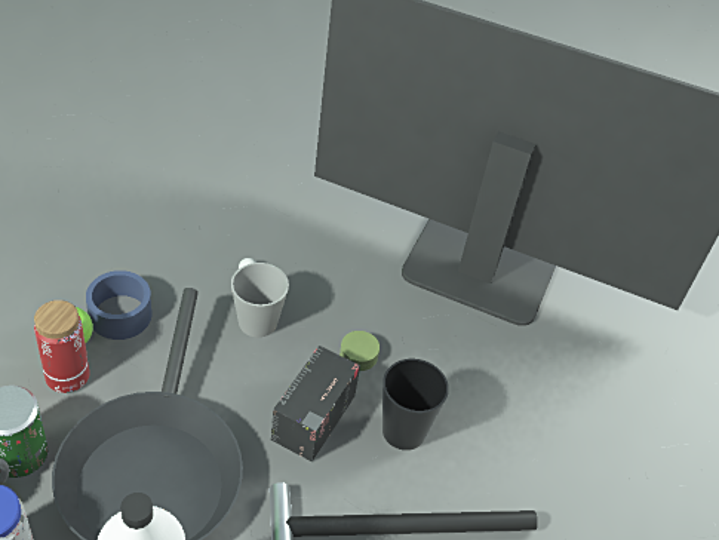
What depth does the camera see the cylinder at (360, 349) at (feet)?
4.7 feet

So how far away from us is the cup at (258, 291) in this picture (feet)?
4.8 feet

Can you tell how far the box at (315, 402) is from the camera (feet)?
4.3 feet

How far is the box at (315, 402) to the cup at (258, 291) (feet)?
0.8 feet

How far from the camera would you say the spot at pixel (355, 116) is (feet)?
4.9 feet

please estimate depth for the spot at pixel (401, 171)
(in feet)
5.0 feet

